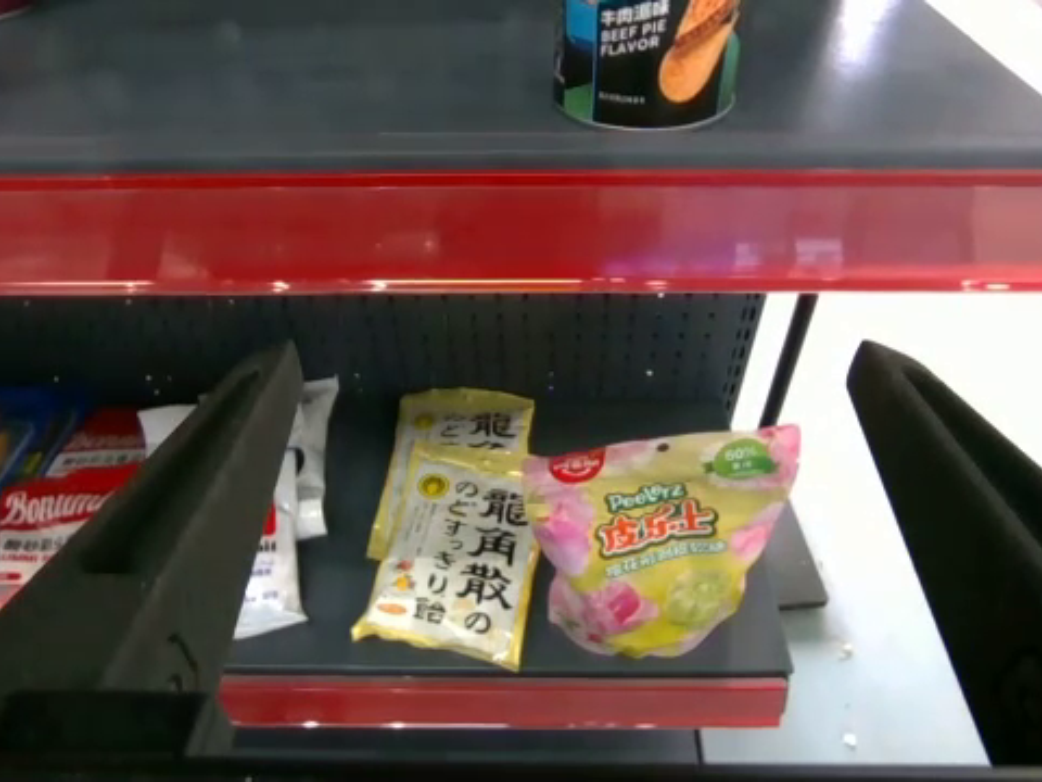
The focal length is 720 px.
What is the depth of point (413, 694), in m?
0.554
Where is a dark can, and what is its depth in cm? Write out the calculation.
Position in the image: (650, 61)
Endpoints: (554, 65), (736, 65)
Apparent span = 736 - 554 = 182 px
Real span ≈ 6.1 cm
Depth = focal length * real span / apparent span = 720 * 6.1 / 182 = 24.1 cm
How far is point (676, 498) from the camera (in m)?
0.473
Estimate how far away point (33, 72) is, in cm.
30.4
